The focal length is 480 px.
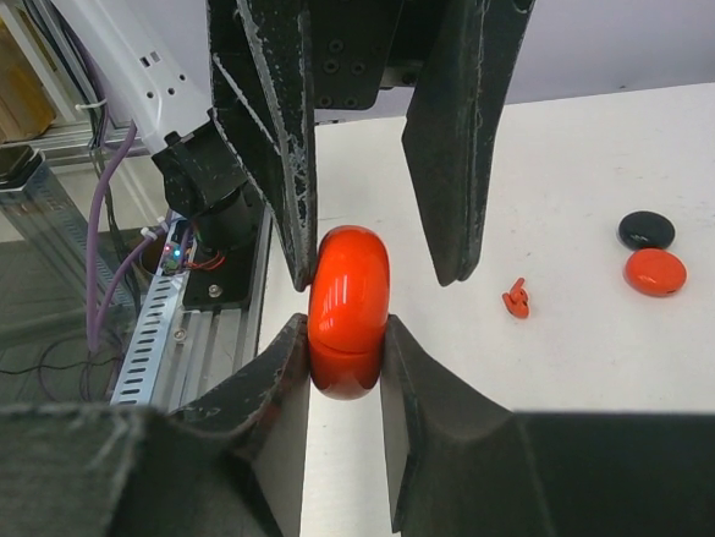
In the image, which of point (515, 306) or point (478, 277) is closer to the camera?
point (515, 306)

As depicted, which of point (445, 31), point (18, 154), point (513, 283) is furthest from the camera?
point (18, 154)

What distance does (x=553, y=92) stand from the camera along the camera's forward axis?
2.452 feet

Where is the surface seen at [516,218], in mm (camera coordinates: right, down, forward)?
(173, -55, 519)

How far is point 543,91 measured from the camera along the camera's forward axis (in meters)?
0.74

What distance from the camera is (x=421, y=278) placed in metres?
0.48

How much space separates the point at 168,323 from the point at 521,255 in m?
0.36

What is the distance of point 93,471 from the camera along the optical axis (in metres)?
0.03

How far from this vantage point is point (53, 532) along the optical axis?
0.03 metres

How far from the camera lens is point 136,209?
2.607 ft

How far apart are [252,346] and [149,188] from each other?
1.469ft

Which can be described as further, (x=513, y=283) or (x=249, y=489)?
(x=513, y=283)

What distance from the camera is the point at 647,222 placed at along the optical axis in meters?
0.47

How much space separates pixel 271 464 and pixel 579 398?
1.213 feet

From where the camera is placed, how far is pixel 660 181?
1.759ft

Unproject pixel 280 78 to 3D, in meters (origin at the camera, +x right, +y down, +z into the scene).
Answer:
(-0.019, -0.046, 0.115)

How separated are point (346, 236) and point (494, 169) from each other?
1.612ft

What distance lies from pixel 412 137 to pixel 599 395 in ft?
1.02

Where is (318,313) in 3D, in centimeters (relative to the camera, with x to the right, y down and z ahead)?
(-1.0, 1.1, 12.1)

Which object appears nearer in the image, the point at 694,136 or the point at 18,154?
the point at 694,136

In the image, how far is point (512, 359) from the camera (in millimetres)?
407

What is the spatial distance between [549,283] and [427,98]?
35.0cm

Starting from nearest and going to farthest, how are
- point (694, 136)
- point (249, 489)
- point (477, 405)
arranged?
point (249, 489), point (477, 405), point (694, 136)
